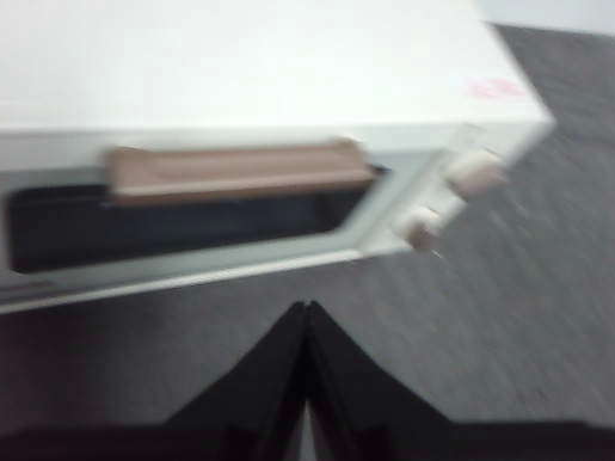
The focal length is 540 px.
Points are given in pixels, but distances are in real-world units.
How long would a straight line from the point at column 474, row 305 to the point at column 106, row 20 be?
0.406 meters

How far away does the point at column 435, row 123 sit from the point where this was shot?
0.314 meters

In terms of depth, which comes first from the camera: the point at column 343, row 244 or the point at column 474, row 305?
the point at column 343, row 244

For the point at column 127, row 320 and the point at column 106, row 20, which is farther from the camera?
the point at column 127, row 320

Please tell me the depth of the point at column 337, row 260 as seen from the camera.
0.495 meters

Find the distance between the point at column 217, row 159 and the point at column 127, row 320.
0.196 meters

